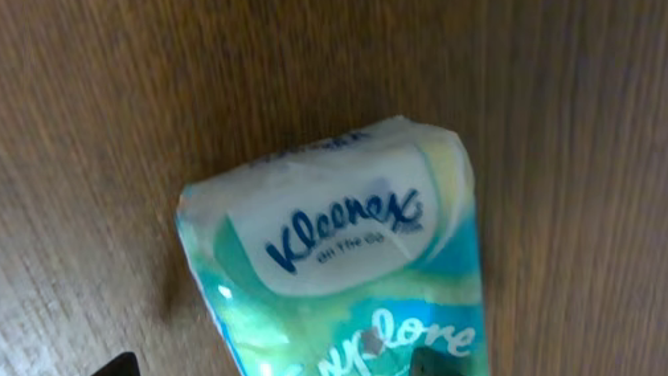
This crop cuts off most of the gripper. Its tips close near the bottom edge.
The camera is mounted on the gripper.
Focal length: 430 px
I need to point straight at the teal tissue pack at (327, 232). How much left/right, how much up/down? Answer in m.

0.009 right, then 0.038 up

